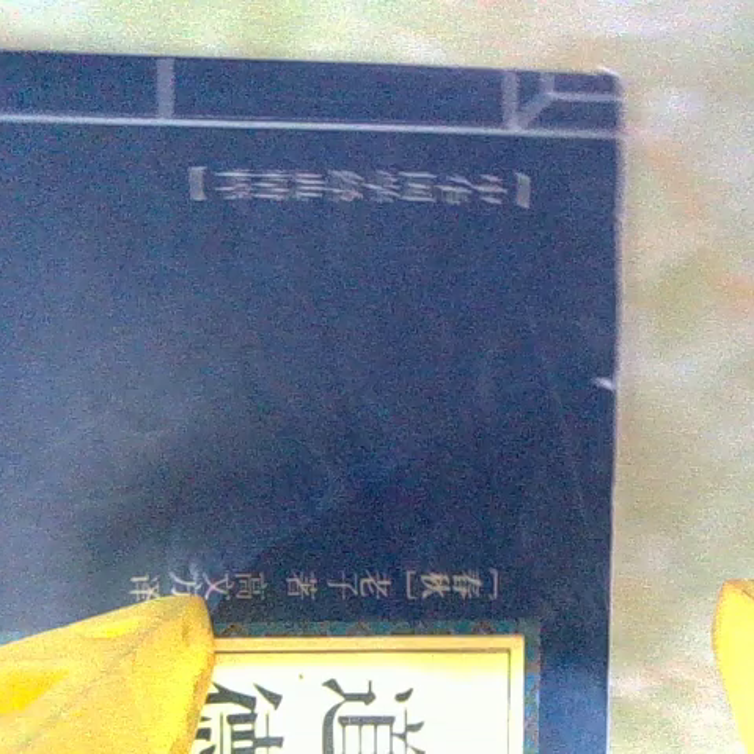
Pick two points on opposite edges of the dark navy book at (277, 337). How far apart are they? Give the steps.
Real size: about 9.0 cm
Edge pixels: (270, 633), (284, 61)
Apparent size = sqrt((284 - 270)^2 + (633 - 61)^2) = 572 px
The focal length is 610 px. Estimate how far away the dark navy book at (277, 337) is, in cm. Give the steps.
Distance = focal length * real size / apparent size = 610 * 9.0 / 572 = 9.6 cm
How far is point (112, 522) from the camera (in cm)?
9.7
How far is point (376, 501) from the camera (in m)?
0.100
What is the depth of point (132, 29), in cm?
9.0
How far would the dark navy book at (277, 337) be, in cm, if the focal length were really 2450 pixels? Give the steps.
Distance = focal length * real size / apparent size = 2450 * 9.0 / 572 = 38.5 cm
